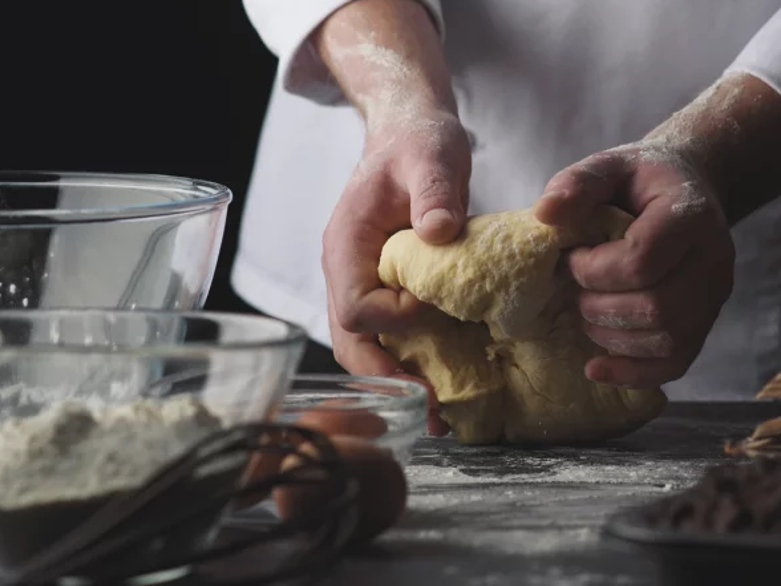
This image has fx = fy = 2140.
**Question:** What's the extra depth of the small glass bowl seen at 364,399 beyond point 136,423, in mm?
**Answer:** about 185 mm

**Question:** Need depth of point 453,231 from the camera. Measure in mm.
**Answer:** about 1240 mm

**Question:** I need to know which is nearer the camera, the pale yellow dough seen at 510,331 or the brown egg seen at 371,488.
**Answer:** the brown egg

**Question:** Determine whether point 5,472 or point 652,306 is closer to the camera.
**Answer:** point 5,472

